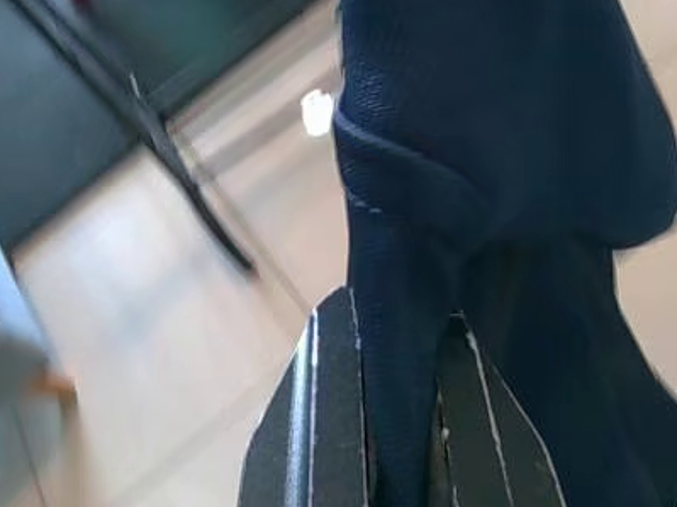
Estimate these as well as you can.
What's the distance from my viewpoint to the spot at (435,202) (centimetres)? -> Depth: 7.9 cm.
Give the depth of the spot at (543,490) relative to the camera. (in centimetres) -> 6.6 cm, roughly.
Please tell me the depth of the spot at (292,479) as seen from the camera. (in centimetres) -> About 6.6 cm from the camera.
What's the depth of the spot at (284,463) in this frame (centimetres)? -> About 6.7 cm from the camera.
So how far away from us is the spot at (447,285) in this picture (centimetres)? -> 7.9 cm.
If I'm looking through this camera, how far away is the spot at (391,170) (centimetres)? -> Somewhere near 7.9 cm.
